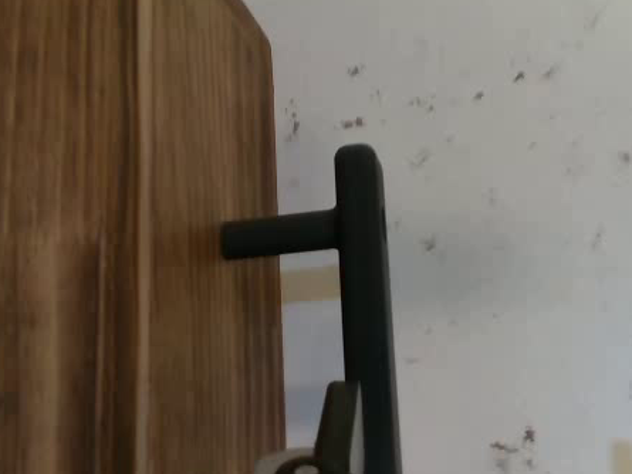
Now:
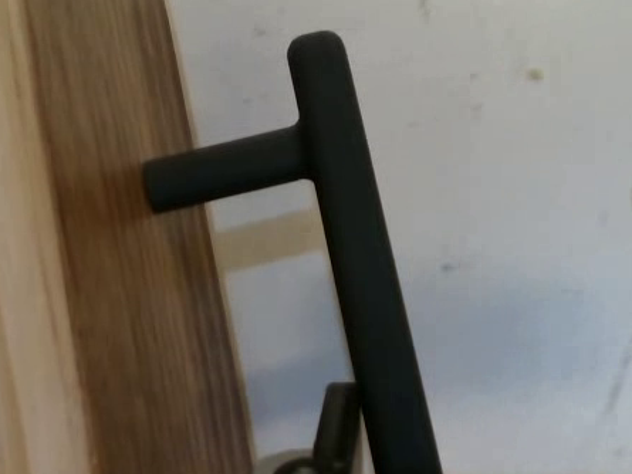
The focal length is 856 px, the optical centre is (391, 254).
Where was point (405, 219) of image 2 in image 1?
out of view
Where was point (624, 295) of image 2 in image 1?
out of view
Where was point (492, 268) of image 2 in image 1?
out of view
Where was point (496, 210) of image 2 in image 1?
out of view
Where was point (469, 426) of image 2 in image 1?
out of view
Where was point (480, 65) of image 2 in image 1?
out of view
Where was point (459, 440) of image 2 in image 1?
out of view
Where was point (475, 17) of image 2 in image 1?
out of view
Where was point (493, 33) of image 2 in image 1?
out of view
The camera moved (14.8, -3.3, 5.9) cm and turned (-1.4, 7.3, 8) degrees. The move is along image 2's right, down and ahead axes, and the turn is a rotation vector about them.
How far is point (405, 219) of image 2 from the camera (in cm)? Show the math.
Match in image 1: out of view, so can't triangulate
Estimated depth: about 27.1 cm
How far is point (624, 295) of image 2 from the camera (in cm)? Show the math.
Match in image 1: out of view, so can't triangulate
Estimated depth: about 25.8 cm
